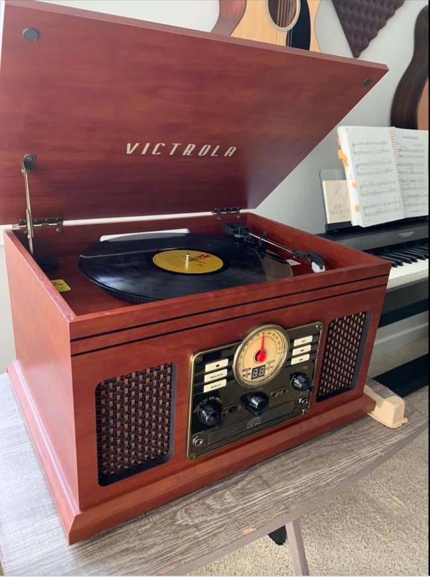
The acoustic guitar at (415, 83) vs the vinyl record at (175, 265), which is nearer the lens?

vinyl record

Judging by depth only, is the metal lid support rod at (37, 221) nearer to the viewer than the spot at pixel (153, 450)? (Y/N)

N

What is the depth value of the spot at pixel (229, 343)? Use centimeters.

76.1

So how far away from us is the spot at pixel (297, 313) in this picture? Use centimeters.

80.8

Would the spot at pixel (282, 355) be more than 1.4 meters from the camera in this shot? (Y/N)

N

